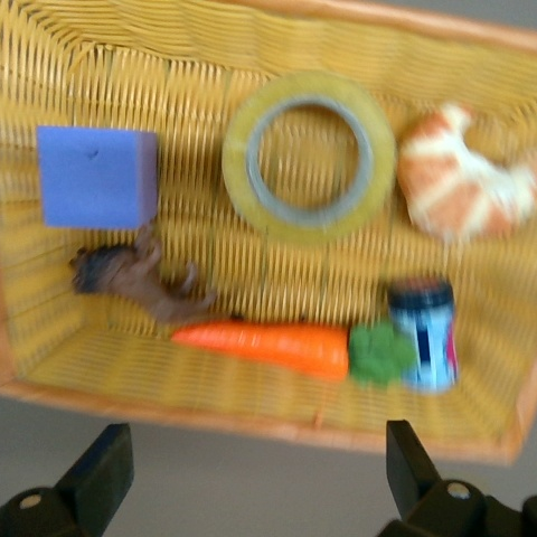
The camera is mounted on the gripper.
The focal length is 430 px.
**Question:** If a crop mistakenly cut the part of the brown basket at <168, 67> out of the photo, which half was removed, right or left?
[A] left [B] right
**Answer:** A

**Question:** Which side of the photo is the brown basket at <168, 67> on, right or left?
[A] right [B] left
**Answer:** B

